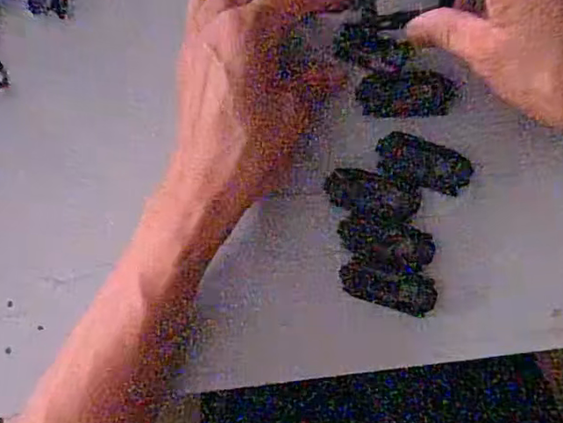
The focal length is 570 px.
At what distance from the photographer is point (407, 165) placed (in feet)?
0.997

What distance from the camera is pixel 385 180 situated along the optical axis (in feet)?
1.003

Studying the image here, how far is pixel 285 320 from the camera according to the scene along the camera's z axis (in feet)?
1.055

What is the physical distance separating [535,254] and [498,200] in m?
0.035

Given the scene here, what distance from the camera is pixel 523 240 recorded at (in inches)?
12.00

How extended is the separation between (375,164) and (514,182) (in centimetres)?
7.5

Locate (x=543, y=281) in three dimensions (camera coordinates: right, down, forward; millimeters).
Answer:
(142, 38, 302)

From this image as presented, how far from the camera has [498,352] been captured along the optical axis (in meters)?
0.313

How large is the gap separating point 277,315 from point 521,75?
0.576 ft

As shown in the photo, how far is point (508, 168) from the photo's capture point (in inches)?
11.90

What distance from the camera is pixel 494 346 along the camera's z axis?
1.026 feet

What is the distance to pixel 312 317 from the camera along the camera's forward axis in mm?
324

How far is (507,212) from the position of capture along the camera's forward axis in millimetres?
306

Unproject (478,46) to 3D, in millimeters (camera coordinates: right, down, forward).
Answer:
(90, -74, 256)

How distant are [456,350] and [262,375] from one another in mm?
111

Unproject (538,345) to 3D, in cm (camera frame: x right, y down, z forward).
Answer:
(14.1, 7.3, 30.5)
